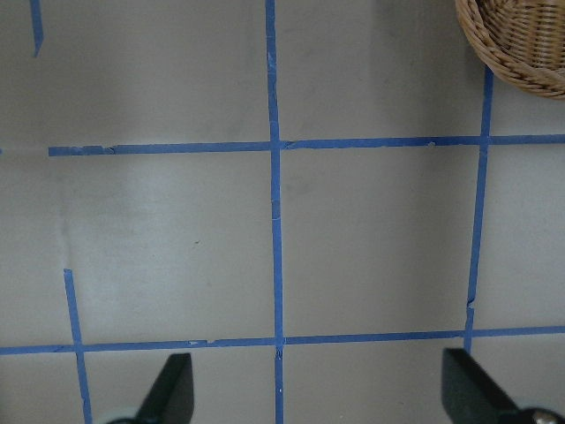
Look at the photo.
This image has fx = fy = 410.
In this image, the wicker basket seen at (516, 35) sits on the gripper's right.
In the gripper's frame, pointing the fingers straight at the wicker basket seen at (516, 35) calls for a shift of 0.231 m right and 0.218 m up.
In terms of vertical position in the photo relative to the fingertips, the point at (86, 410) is further down.
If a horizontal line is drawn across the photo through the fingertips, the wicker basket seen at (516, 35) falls above it.
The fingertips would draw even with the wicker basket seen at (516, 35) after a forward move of 0.286 m.
